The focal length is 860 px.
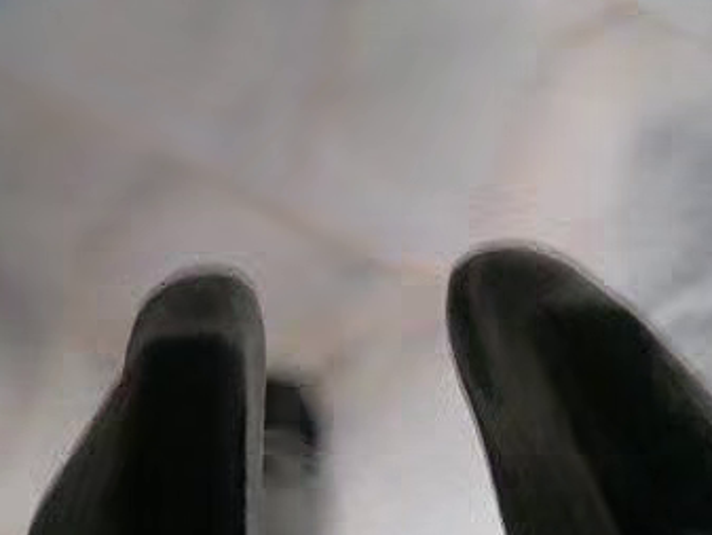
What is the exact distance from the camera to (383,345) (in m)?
0.65

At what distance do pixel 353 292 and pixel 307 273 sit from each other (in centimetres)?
3.8

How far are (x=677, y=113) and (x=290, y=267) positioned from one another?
1.031 ft

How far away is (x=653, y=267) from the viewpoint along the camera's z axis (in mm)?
668

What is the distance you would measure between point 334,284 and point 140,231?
15.2cm

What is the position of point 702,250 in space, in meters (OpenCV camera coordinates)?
(0.259, -0.012, 0.671)

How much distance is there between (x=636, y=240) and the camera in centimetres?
66.7

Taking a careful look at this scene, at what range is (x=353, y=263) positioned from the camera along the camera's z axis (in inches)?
25.36

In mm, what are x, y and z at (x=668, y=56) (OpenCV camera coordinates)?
(233, -159, 670)

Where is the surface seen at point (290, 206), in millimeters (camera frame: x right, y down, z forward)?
(-51, -45, 640)

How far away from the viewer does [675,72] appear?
0.67 m

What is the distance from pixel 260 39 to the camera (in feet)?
2.10

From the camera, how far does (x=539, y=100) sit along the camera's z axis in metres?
0.66

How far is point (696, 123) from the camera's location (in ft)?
2.20

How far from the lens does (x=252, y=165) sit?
25.12 inches
